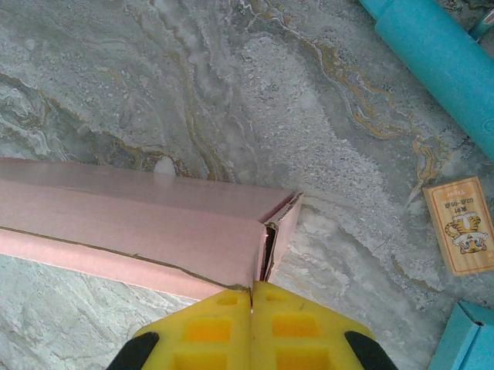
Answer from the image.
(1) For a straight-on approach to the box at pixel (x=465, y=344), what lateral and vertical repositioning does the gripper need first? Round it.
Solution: 13 cm right, 9 cm down
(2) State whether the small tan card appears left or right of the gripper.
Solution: right
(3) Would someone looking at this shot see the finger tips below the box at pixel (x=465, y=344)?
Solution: no
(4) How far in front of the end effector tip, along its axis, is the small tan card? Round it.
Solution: about 9 cm
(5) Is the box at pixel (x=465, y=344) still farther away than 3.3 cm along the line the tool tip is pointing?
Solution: yes
